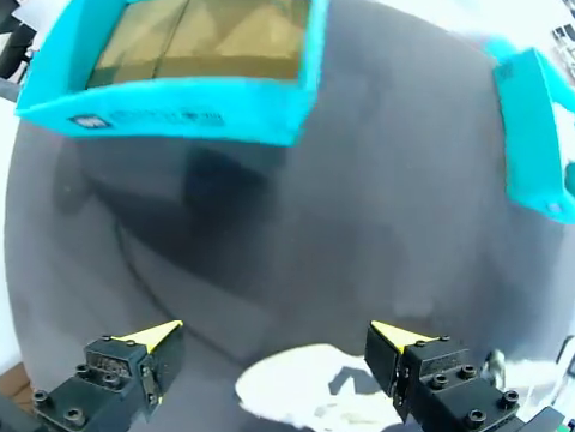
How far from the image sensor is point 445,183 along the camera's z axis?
0.334 m

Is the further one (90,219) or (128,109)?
(90,219)

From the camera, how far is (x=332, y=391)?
26.2 centimetres

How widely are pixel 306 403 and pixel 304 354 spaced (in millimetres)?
71

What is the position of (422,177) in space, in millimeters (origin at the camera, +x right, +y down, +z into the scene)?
(197, -59, 331)

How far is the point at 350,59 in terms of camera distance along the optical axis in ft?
1.053

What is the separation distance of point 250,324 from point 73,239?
31.1cm

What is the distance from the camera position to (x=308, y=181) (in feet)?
1.046

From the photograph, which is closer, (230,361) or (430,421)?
(430,421)

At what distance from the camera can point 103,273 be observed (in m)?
0.300

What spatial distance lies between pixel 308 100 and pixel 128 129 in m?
0.236

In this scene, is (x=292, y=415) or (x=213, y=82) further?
(x=292, y=415)

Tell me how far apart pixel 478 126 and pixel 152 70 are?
1.793ft

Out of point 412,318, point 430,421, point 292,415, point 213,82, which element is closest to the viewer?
point 430,421

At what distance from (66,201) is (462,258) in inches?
25.62

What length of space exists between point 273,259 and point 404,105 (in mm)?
296

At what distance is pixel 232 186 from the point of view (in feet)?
1.025

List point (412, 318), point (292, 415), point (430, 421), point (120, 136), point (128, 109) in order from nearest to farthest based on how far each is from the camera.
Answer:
point (430, 421)
point (128, 109)
point (292, 415)
point (120, 136)
point (412, 318)

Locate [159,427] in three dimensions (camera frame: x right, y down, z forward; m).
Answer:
(-0.237, 0.395, 0.305)

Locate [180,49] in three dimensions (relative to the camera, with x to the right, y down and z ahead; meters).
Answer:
(-0.158, -0.255, 0.299)

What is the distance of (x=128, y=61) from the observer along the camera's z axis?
0.293m

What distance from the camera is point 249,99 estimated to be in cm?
18.9

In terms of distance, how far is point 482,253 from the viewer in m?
0.342
